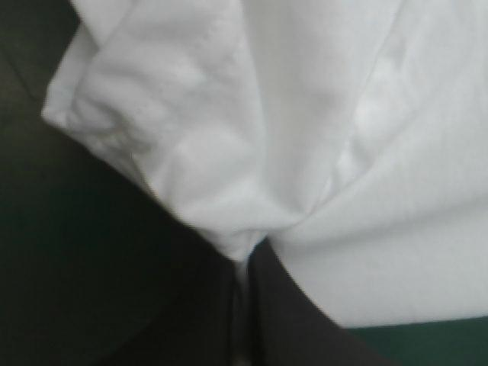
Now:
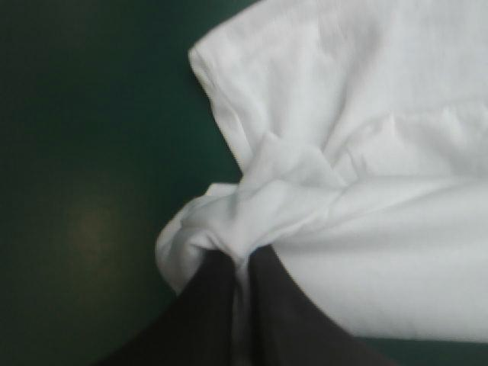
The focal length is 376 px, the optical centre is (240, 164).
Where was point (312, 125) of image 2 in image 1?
out of view
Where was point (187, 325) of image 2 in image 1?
on the gripper
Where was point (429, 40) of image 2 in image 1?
out of view
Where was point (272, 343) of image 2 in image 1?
on the gripper
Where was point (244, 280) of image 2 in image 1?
on the gripper
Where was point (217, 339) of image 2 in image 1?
on the gripper
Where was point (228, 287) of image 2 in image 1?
on the gripper
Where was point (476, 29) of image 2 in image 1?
out of view
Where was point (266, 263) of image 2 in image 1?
on the gripper
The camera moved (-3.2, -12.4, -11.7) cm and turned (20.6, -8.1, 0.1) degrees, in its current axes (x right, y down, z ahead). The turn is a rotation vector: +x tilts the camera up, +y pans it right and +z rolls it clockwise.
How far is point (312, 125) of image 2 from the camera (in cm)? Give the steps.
Match in image 1: out of view, so can't triangulate
Depth by eye: about 20.0 cm
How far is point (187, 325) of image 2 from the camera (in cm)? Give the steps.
Match in image 1: it moves with the camera, so can't triangulate
Depth by eye: about 7.0 cm
